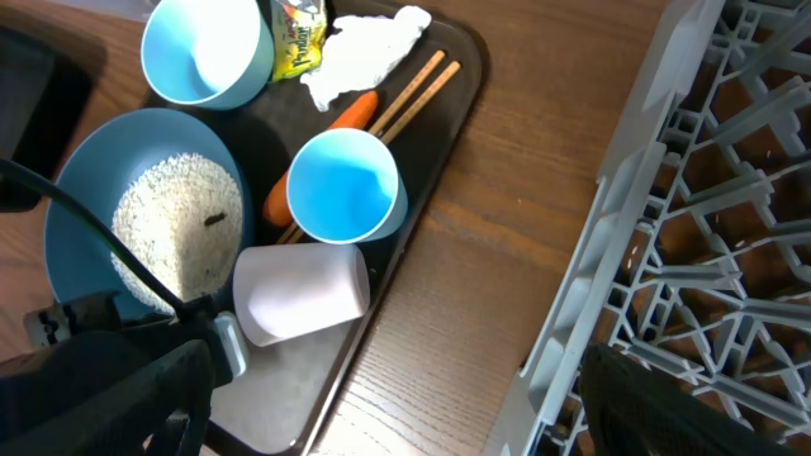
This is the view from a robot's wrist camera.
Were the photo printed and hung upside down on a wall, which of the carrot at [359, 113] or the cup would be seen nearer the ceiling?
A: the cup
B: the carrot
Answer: A
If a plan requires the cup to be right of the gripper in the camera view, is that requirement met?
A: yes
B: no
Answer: B
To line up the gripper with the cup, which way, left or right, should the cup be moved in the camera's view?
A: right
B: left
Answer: A
